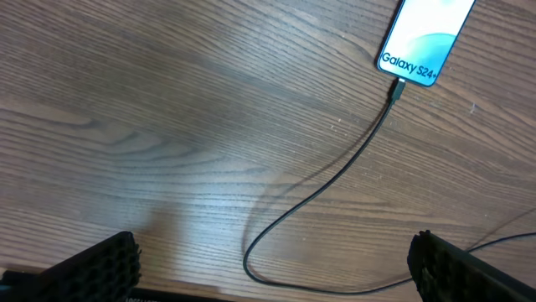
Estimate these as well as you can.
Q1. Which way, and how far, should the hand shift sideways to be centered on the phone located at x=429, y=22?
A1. 6.4 inches to the right

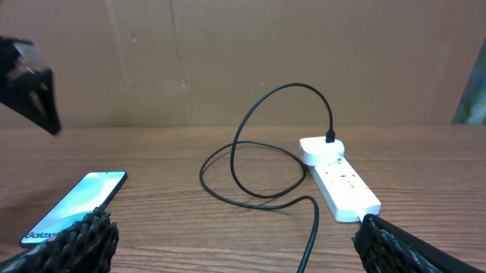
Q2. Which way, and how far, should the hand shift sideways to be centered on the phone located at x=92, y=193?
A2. 9.4 inches to the left

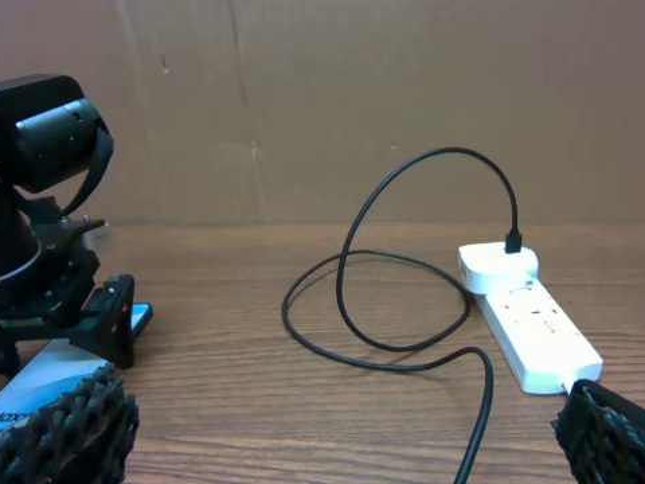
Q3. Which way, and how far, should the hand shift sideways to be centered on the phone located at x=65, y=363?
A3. 9.8 inches to the left

